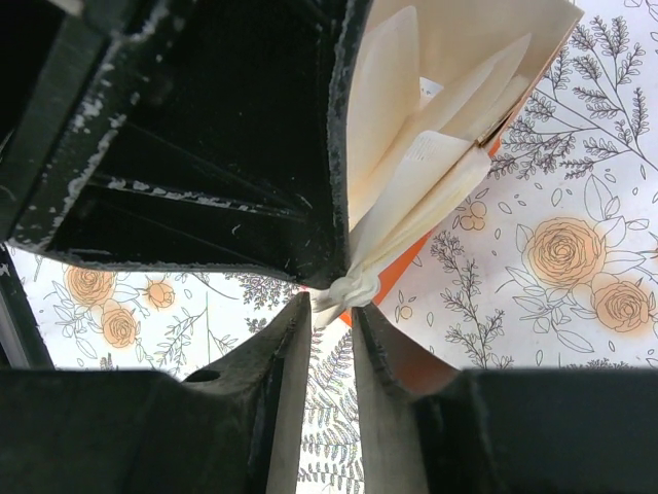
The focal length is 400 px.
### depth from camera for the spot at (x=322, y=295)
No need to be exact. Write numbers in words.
thirteen centimetres

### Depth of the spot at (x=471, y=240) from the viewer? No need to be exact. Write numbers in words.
twenty-three centimetres

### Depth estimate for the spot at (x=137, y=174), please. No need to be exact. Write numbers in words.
seven centimetres

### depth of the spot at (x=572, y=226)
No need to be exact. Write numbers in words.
twenty-two centimetres

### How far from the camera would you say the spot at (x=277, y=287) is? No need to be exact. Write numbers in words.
twenty-five centimetres

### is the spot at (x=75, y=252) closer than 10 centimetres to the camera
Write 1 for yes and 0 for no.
1

